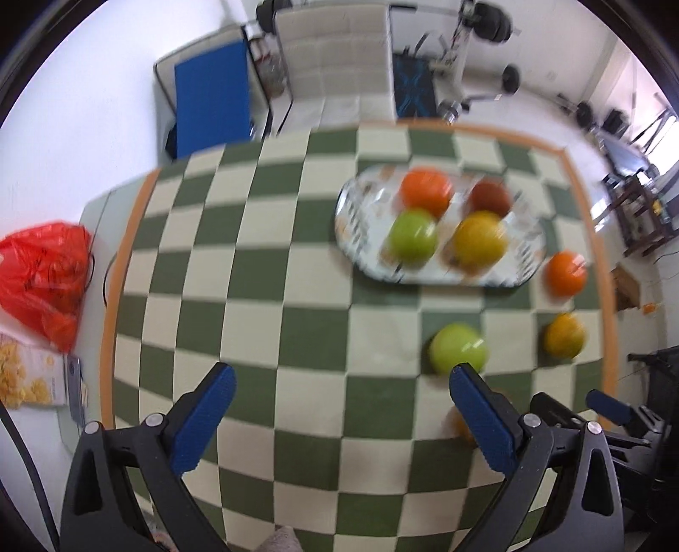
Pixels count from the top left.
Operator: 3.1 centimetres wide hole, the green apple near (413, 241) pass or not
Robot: nope
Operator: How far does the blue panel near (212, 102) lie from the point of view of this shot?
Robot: 65.3 centimetres
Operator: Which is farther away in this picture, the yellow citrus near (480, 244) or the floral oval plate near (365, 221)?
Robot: the floral oval plate
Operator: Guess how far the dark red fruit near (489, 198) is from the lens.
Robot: 25.8 centimetres
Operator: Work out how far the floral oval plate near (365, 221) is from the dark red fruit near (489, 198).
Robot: 15.7 centimetres
